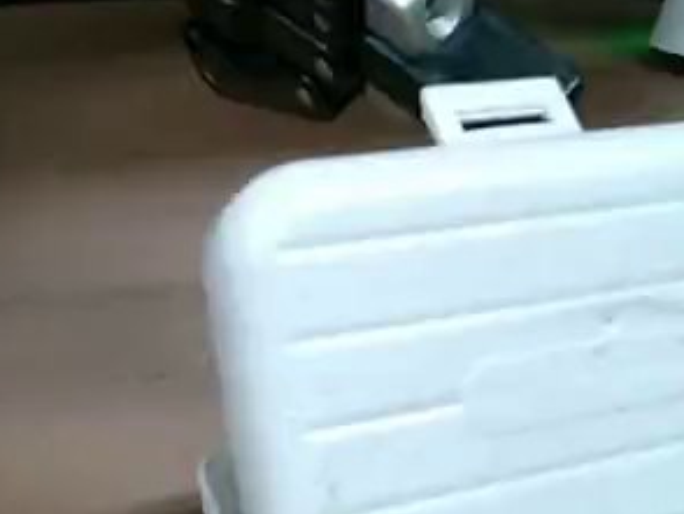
Operator: If I drew a straight line from pixel (461, 189) to pixel (66, 324), how long would it be, in meters? Round it.
Robot: 0.21
Operator: What depth does the camera see pixel (461, 189) at, in meters? Round it.
Robot: 0.12
Operator: Who's closer to the camera, pixel (589, 238) or pixel (210, 473)?
Robot: pixel (589, 238)
Operator: Pixel (312, 84) nearer to the lens than pixel (668, 45)? Reply YES or NO.
Robot: YES.
